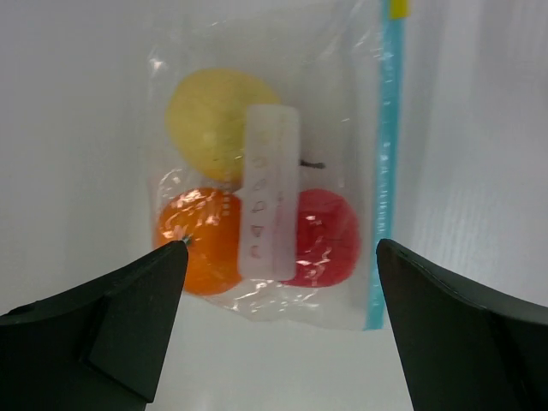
How far off is the stiffer light blue zip strip seen at column 387, row 170 from whoever took this picture? Answer in a sentence.
=> From the lens, the stiffer light blue zip strip seen at column 387, row 170 is about 20.6 centimetres away.
the depth at the fake food seen at column 325, row 236? Answer in a sentence.
=> Judging by eye, the fake food seen at column 325, row 236 is 20.7 centimetres from the camera.
From the camera, how far is the spot at pixel column 186, row 34? Answer in a sentence.
=> The spot at pixel column 186, row 34 appears at a camera distance of 26.7 centimetres.
What's the z-distance of the white counter seen at column 479, row 128 from the camera? Answer in a sentence.
=> The camera is separated from the white counter seen at column 479, row 128 by 23.4 centimetres.
Range to the spot at pixel column 197, row 113? Answer in a sentence.
=> Seen from the camera, the spot at pixel column 197, row 113 lies at a depth of 20.3 centimetres.
which is deeper the zip-top bag seen at column 274, row 163 or the spot at pixel column 193, row 354
Answer in a sentence.
=> Of the zip-top bag seen at column 274, row 163 and the spot at pixel column 193, row 354, the one with the larger depth is the spot at pixel column 193, row 354.
